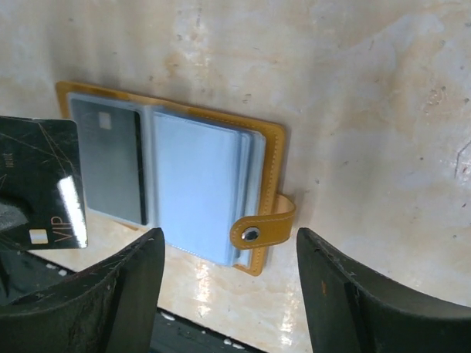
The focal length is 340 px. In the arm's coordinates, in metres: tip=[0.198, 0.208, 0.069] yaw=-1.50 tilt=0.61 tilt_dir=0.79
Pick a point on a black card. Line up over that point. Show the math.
Black card: at (15, 152)
Spot straight below the gripper: (268, 190)
Gap right in the image ≈ -0.110 m
Gap up in the image ≈ 0.027 m
Image right, in the arm's axes = (cos(yaw), sin(yaw)) = (cos(-1.50), sin(-1.50)) = (0.071, -0.997)
Image up, in the arm's axes = (-sin(yaw), cos(yaw)) = (0.997, 0.071)
Move = gap right × image right + gap up × image up = -0.110 × (0.071, -0.997) + 0.027 × (0.997, 0.071) = (0.019, 0.112) m
Target = tip + move = (0.198, 0.208) + (0.019, 0.112) = (0.217, 0.320) m
Length of the move = √(0.019² + 0.112²) = 0.114 m
Lined up already (within 0.02 m)? 0.114 ≥ 0.02, so no
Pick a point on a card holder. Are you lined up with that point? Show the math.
Card holder: at (260, 230)
Spot straight below the gripper: (268, 190)
Gap right in the image ≈ 0.004 m
Gap up in the image ≈ -0.013 m
Image right, in the arm's axes = (cos(yaw), sin(yaw)) = (cos(-1.50), sin(-1.50)) = (0.071, -0.997)
Image up, in the arm's axes = (-sin(yaw), cos(yaw)) = (0.997, 0.071)
Move = gap right × image right + gap up × image up = 0.004 × (0.071, -0.997) + (-0.013) × (0.997, 0.071) = (-0.013, -0.005) m
Target = tip + move = (0.198, 0.208) + (-0.013, -0.005) = (0.185, 0.203) m
Length of the move = √((-0.013)² + (-0.005)²) = 0.014 m
Lined up (within 0.02 m)? 0.014 < 0.02, so yes
